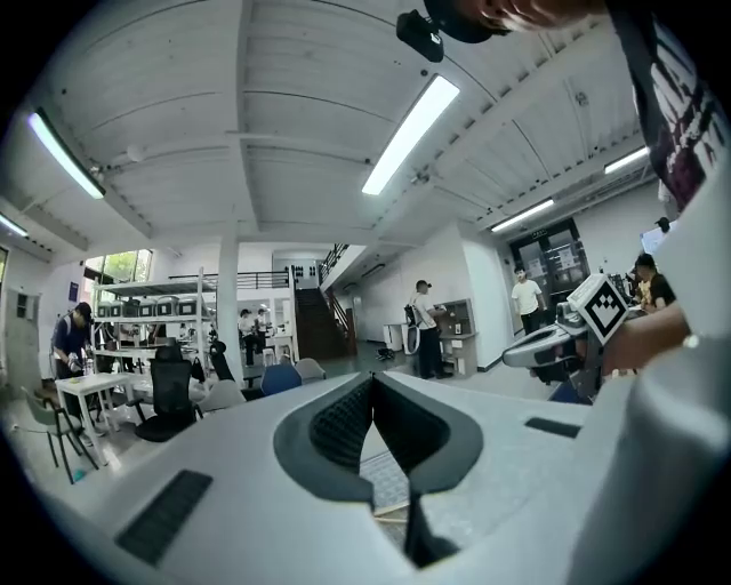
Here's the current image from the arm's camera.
- Depth reading at point (x=319, y=201)?
- 7.0ft
- In three-dimensional space, how far apart are point (x=319, y=201) and point (x=227, y=246)?
- 4.8ft
- Determine the distance from point (x=358, y=169) to point (x=400, y=145).
- 2.5ft
- depth from camera for point (x=500, y=280)
- 10.4ft
- How far is point (x=358, y=169) from me, looking through this camera?
- 5.5ft
- If you stretched a string from point (x=500, y=280) straight to point (x=291, y=190), how long would it be?
- 13.6ft
- Determine whether point (x=400, y=145) or point (x=291, y=190) is closer to the camera.
- Point (x=400, y=145)
- Give the depth of point (x=444, y=256) relative to the camera.
- 10.1ft
